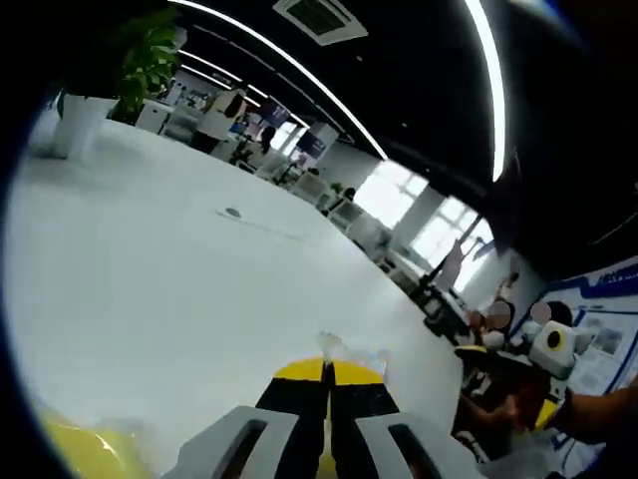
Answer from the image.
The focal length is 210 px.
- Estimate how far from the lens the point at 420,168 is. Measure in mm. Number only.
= 4708
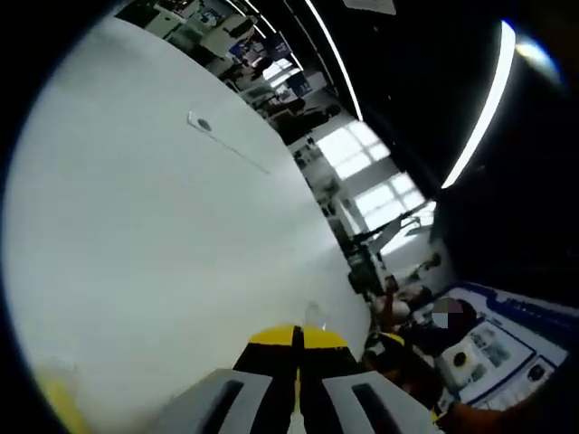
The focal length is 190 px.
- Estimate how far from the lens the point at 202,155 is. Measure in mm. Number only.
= 275
